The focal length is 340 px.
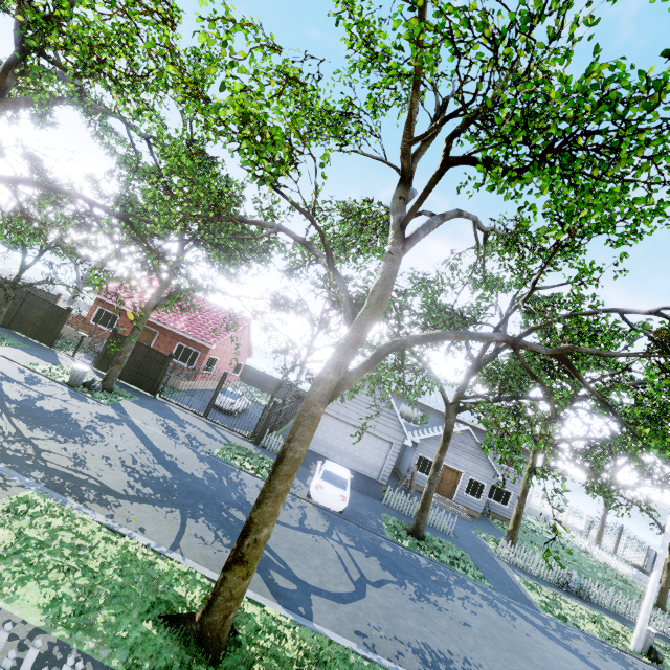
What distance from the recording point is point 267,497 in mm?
5984

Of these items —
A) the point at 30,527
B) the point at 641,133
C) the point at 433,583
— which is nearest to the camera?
the point at 641,133

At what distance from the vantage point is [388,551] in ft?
42.7

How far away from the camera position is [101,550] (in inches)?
273

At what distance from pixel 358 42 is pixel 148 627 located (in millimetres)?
12629

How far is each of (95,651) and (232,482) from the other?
8.17m

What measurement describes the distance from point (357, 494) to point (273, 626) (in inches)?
458

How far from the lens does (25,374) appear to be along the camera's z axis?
14664 mm

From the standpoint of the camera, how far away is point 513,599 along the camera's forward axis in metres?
13.7

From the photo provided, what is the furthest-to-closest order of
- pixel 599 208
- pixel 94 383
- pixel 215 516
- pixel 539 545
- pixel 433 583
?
pixel 539 545 > pixel 94 383 > pixel 433 583 > pixel 215 516 > pixel 599 208

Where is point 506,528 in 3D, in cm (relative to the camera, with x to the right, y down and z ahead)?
(1293, 1459, 2530)

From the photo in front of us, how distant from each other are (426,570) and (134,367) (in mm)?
18092

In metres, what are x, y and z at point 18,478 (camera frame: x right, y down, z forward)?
(-7.58, 3.45, 8.02)

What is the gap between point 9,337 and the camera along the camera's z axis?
732 inches

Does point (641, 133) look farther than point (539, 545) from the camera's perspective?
No

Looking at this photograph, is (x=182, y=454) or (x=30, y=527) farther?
(x=182, y=454)

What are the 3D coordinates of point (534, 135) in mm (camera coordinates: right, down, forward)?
(3032, -3032, 5094)

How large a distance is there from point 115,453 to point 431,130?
1320 cm

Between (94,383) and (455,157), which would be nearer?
(455,157)

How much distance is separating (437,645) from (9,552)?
9.77m

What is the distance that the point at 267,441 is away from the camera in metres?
18.9

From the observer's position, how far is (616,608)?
17.3 metres

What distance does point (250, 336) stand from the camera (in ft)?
107
